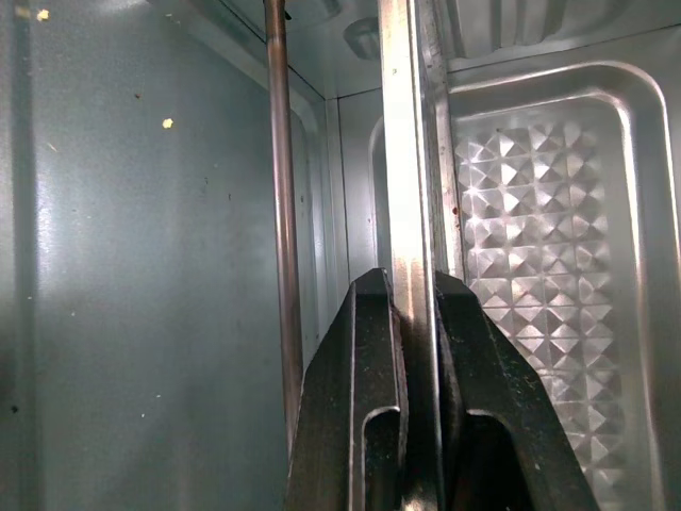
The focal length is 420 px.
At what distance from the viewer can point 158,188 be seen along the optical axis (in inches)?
5.79

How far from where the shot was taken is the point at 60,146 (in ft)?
0.368

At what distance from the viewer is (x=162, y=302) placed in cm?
14.4

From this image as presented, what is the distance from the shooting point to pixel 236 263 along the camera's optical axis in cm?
18.8

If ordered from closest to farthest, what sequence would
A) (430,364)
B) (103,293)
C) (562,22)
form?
(430,364)
(103,293)
(562,22)

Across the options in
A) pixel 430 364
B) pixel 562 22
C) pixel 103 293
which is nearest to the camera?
pixel 430 364

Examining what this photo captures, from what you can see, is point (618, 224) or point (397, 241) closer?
point (397, 241)

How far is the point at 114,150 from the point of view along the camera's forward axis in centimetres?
13.0

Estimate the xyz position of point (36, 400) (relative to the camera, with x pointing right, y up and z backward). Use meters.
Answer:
(-0.072, -0.035, -0.101)

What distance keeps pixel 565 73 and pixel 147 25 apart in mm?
180

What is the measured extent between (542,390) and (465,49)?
17.1 cm

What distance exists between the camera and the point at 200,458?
154 mm

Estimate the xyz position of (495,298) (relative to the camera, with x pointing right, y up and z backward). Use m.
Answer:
(0.079, -0.021, -0.208)

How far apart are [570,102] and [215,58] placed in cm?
16.5

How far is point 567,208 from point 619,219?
0.022 meters

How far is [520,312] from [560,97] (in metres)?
0.105

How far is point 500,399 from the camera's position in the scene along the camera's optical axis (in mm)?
60

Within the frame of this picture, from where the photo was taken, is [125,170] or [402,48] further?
[125,170]

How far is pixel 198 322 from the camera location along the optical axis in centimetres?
16.0

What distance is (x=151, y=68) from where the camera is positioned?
14.8cm

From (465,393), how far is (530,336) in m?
0.161

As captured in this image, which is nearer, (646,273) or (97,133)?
(97,133)

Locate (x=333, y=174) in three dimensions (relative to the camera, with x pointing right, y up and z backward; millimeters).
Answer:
(-1, 45, -235)
